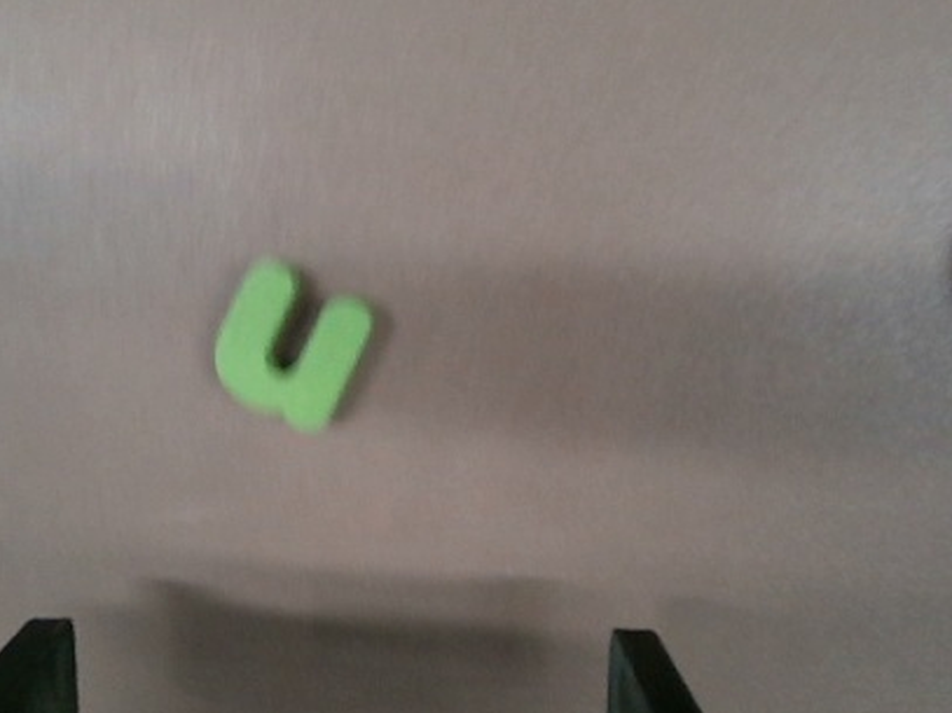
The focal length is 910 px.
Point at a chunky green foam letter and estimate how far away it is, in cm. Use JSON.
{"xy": [302, 389], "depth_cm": 15.7}
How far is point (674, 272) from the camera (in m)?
0.159
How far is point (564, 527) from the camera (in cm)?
16.4
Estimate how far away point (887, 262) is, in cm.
15.6
